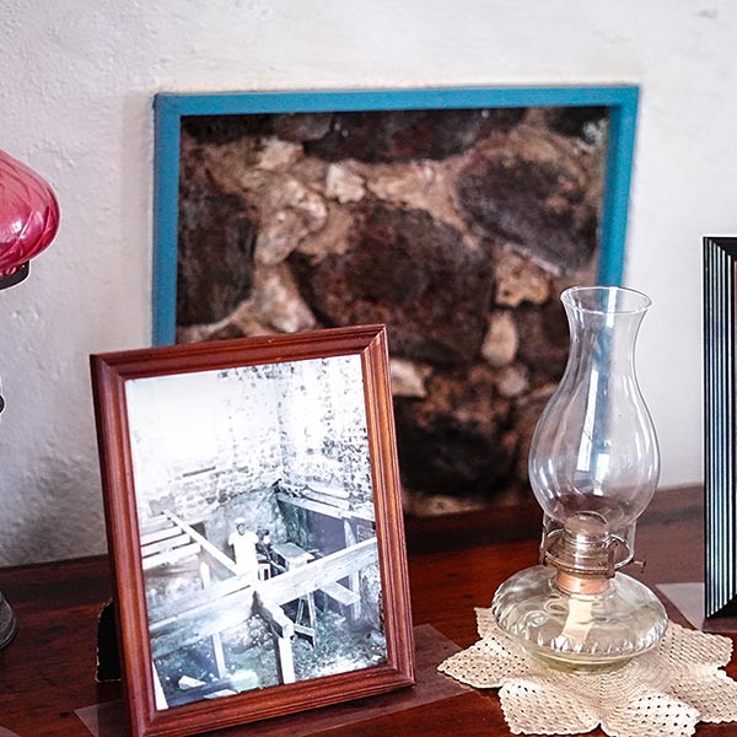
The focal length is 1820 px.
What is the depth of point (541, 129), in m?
1.753
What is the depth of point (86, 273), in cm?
159.9
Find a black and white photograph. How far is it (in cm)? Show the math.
Position in the image: (256, 527)
Edge pixels: (251, 367), (258, 687)
Apparent span = √((258 − 251)² + (687 − 367)²) = 320 px
Real span ≈ 24.5 cm
Depth = focal length × real span ÷ apparent span = 1820 × 24.5 ÷ 320 = 139.3 cm
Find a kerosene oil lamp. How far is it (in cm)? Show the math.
Position in the image: (591, 500)
Edge pixels: (576, 670), (606, 286)
Apparent span = √((606 − 576)² + (670 − 286)²) = 385 px
Real span ≈ 31.1 cm
Depth = focal length × real span ÷ apparent span = 1820 × 31.1 ÷ 385 = 147.0 cm
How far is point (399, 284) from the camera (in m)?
1.732
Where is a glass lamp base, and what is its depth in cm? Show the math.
Position in the image: (579, 619)
Edge pixels: (491, 608), (665, 630)
Apparent span = √((665 − 491)² + (630 − 608)²) = 175 px
Real span ≈ 14.2 cm
Depth = focal length × real span ÷ apparent span = 1820 × 14.2 ÷ 175 = 147.7 cm
